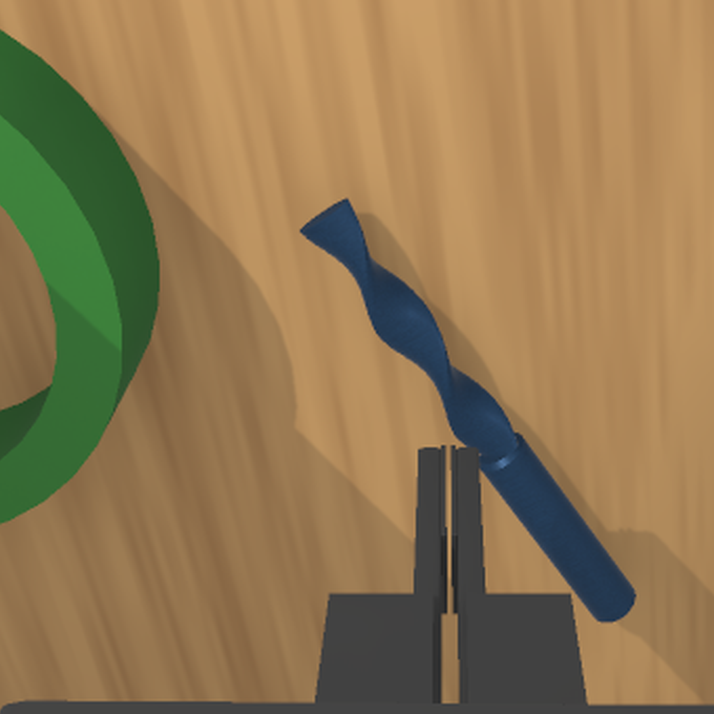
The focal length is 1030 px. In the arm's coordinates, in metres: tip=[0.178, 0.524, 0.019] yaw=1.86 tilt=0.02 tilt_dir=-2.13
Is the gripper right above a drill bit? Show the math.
Drill bit: pixel (477, 421)
Spot straight below the gripper: (449, 411)
Error right in the image ≈ 0.005 m
Error up in the image ≈ -0.004 m
Image right, in the arm's axes = (cos(yaw), sin(yaw)) = (cos(1.86), sin(1.86)) = (-0.285, 0.958)
Image up, in the arm's axes = (-sin(yaw), cos(yaw)) = (-0.958, -0.285)
Move = error right * image right + error up * image up = 0.005 * (-0.285, 0.958) + (-0.004) * (-0.958, -0.285) = (0.002, 0.006) m
New position = tip + move = (0.178, 0.524) + (0.002, 0.006) = (0.180, 0.530) m
Length of the move = sqrt(0.002^2 + 0.006^2) = 0.006 m
Lined up (within 0.02 m)? 0.006 < 0.02, so yes
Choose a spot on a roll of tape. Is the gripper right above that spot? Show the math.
Roll of tape: pixel (51, 200)
Spot straight below the gripper: (449, 411)
Error right in the image ≈ -0.061 m
Error up in the image ≈ 0.047 m
Image right, in the arm's axes = (cos(yaw), sin(yaw)) = (cos(1.86), sin(1.86)) = (-0.285, 0.958)
Image up, in the arm's axes = (-sin(yaw), cos(yaw)) = (-0.958, -0.285)
Move = error right * image right + error up * image up = -0.061 * (-0.285, 0.958) + 0.047 * (-0.958, -0.285) = (-0.028, -0.072) m
New position = tip + move = (0.178, 0.524) + (-0.028, -0.072) = (0.150, 0.452) m
Length of the move = sqrt((-0.028)^2 + (-0.072)^2) = 0.077 m
Lined up (within 0.02 m)? 0.077 >= 0.02, so no
